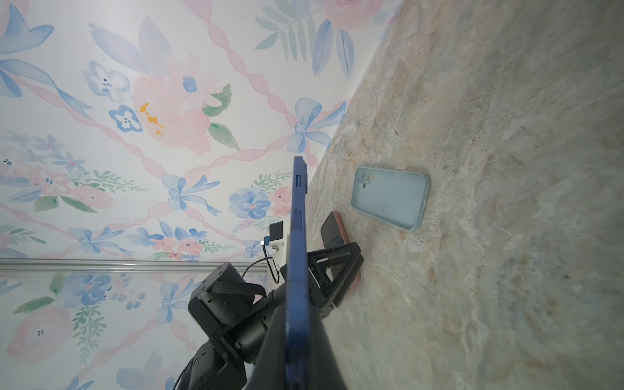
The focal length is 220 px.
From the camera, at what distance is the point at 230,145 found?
55.4 cm

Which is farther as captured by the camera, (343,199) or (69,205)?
(69,205)

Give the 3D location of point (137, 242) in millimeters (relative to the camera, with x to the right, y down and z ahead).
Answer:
(-570, 160, 790)

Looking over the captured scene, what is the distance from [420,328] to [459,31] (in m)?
0.341

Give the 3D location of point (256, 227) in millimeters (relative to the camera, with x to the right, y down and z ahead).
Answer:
(-145, 112, 817)

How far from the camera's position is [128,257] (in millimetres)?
845

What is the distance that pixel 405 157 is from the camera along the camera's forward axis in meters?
0.321

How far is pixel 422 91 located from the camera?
1.000 feet

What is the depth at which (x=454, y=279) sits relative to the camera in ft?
0.779

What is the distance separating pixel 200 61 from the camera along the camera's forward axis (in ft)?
1.363

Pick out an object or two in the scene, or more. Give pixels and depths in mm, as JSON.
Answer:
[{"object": "dark-blue phone", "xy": [299, 236], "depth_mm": 98}]

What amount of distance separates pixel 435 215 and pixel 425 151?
8.2 cm

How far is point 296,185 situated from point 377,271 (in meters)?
0.272

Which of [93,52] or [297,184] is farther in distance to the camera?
[93,52]

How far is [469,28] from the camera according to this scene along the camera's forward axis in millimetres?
253

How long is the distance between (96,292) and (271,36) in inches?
38.19

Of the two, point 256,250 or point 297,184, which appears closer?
point 297,184

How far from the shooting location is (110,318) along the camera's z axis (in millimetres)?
745
